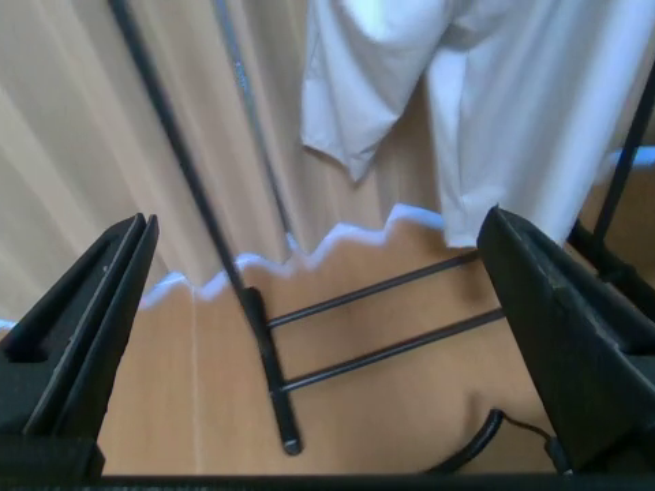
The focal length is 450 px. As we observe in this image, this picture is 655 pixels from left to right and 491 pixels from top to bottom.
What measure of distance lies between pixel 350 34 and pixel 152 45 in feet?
1.175

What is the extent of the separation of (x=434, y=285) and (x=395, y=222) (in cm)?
20.5

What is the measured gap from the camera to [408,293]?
1012 mm

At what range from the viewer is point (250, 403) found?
2.943ft

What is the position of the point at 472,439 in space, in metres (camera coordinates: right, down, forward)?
(0.241, 0.325, 0.775)

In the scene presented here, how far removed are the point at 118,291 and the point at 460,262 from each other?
98.4 cm

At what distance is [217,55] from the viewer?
0.740m

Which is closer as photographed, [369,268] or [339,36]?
[339,36]

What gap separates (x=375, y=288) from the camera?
1.020 m

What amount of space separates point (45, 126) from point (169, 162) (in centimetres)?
22.9

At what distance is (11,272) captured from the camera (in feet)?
3.121

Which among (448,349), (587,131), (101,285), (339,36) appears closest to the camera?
(101,285)

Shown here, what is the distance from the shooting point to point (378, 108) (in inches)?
28.15

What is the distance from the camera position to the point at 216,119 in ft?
2.787

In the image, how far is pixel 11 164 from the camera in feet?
2.711

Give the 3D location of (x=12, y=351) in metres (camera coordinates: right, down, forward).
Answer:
(-0.078, 0.026, 0.104)

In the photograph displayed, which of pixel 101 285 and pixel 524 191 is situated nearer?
pixel 101 285

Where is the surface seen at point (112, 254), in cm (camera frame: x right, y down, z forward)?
(-6.7, 0.3, 13.5)

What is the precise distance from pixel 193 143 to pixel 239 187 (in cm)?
13.4

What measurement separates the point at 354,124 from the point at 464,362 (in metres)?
0.495

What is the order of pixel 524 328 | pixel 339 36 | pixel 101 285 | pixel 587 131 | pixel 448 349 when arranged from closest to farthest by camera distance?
pixel 101 285 < pixel 524 328 < pixel 587 131 < pixel 339 36 < pixel 448 349

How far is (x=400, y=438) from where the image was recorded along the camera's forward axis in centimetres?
81.1

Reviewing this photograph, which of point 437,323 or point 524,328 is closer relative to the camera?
point 524,328
